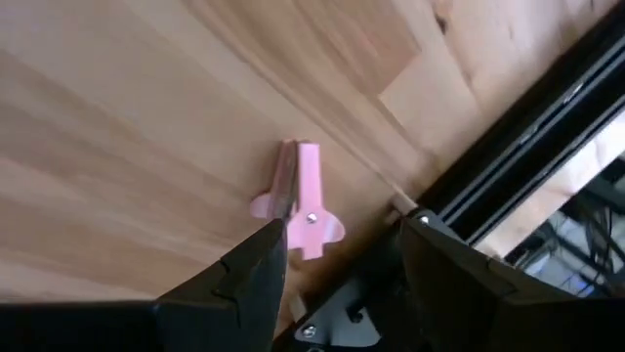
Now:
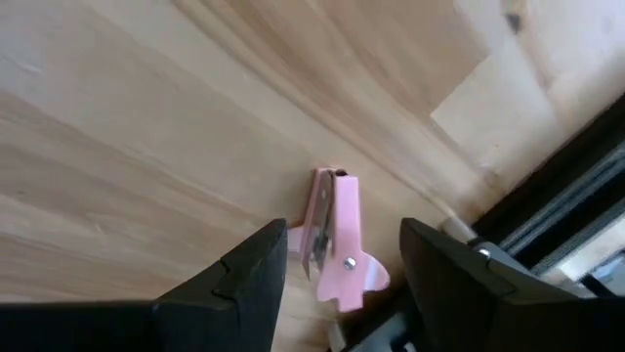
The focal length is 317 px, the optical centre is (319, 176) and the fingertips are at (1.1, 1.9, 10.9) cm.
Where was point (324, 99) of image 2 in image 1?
[293, 79]
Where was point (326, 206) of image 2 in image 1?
[291, 171]
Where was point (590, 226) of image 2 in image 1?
[508, 202]
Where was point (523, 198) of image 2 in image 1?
[456, 175]
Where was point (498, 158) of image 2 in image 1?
[435, 140]
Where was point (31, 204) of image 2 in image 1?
[19, 162]
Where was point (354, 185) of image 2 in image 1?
[315, 151]
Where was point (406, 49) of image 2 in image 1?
[359, 39]
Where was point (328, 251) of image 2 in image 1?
[294, 206]
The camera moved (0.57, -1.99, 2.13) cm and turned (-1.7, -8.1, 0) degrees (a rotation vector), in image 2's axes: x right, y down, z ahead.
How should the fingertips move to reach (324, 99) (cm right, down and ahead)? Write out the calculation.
In image 1: (293, 79)
Lens distortion: small
Without the rotation = (293, 79) rotated by (1.7, 8.1, 0) degrees = (338, 69)
Shift in y = 69 - 99 = -30 px
Pixels from centre = 69 - 176 = -107 px
Depth = (focal length · move down - pixels from centre · move ahead) / shift = (317 · (-1.99) - (-107) · 2.13) / (-30) = (-630.83 - (-227.91)) / (-30) = -402.92 / (-30) = 13.4 cm
Right of the camera = (x - centre x) · depth / focal length = (324 - 319) · 13.4 / 317 = 0.2 cm
Down from the camera = (y - centre y) · depth / focal length = (99 - 176) · 13.4 / 317 = -3.3 cm
From the fingertips = (right, down, depth) - fingertips = (0.2, -3.3, 13.4) - (1.1, 1.9, 10.9) = (-0.9, -5.2, 2.5) cm
Would the fingertips close on that exact spot? no
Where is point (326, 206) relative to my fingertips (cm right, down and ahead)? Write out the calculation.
In image 1: (291, 171)
Lens distortion: small
Without the rotation = (291, 171) rotated by (1.7, 8.1, 0) degrees = (336, 162)
Shift in y = 162 - 206 = -44 px
Pixels from centre = 162 - 176 = -14 px
Depth = (focal length · move down - pixels from centre · move ahead) / shift = (317 · (-1.99) - (-14) · 2.13) / (-44) = (-630.83 - (-29.82)) / (-44) = -601.01 / (-44) = 13.7 cm
Right of the camera = (x - centre x) · depth / focal length = (326 - 319) · 13.7 / 317 = 0.3 cm
Down from the camera = (y - centre y) · depth / focal length = (206 - 176) · 13.7 / 317 = 1.3 cm
From the fingertips = (right, down, depth) - fingertips = (0.3, 1.3, 13.7) - (1.1, 1.9, 10.9) = (-0.8, -0.6, 2.8) cm
Would the fingertips close on that exact spot? no
